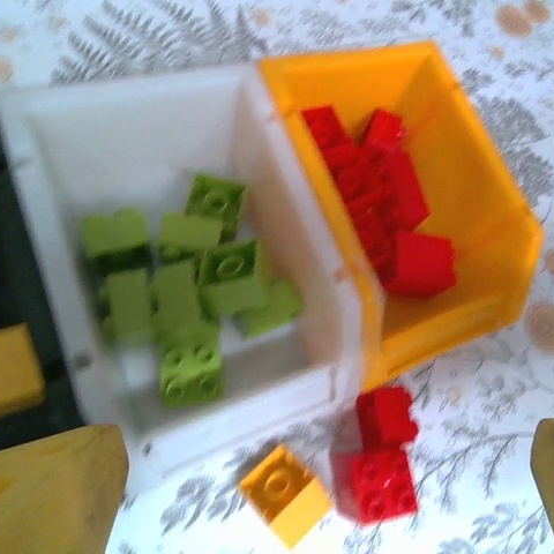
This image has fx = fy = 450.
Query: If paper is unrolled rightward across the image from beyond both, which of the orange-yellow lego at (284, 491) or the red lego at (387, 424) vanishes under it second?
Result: the red lego
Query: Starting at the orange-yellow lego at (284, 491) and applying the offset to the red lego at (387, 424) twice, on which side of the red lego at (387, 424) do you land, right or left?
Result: right
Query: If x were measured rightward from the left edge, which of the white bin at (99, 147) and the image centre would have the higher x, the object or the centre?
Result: the centre
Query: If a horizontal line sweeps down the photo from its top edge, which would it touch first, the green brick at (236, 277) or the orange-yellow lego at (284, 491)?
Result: the green brick
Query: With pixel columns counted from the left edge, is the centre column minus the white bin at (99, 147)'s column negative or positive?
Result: positive
